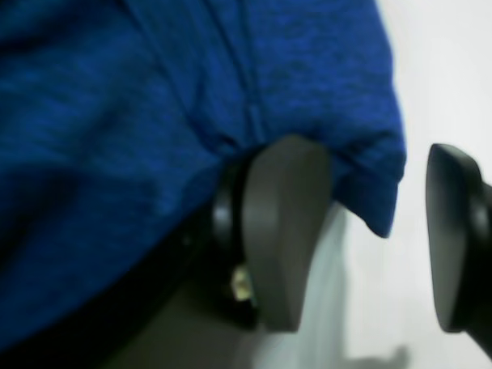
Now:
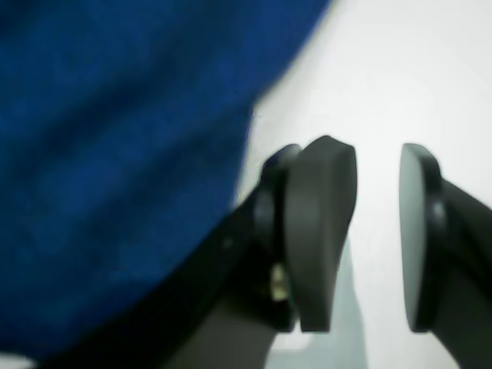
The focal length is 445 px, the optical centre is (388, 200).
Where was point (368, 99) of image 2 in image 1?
[363, 316]
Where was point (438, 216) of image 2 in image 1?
on the gripper
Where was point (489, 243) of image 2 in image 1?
on the gripper
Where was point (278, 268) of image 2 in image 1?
on the gripper
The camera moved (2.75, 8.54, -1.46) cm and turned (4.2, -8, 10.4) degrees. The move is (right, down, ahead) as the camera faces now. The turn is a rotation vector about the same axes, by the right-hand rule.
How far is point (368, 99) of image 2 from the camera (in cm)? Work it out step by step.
Same point in image 1: (363, 316)
Lens distortion: small
Without the rotation = (363, 316) rotated by (-4.2, 8, -10.4) degrees = (450, 349)
Parallax in y = 349 - 99 = 250 px
Pixels from centre = 349 - 200 = 149 px
Depth = (focal length · move down - pixels from centre · move ahead) / parallax = (445 · 8.54 - 149 · (-1.46)) / 250 = (3800.3 - (-217.54)) / 250 = 4017.84 / 250 = 16.1 cm
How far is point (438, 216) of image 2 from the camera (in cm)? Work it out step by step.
Same point in image 1: it moves with the camera, so can't triangulate
Depth ≈ 8.7 cm
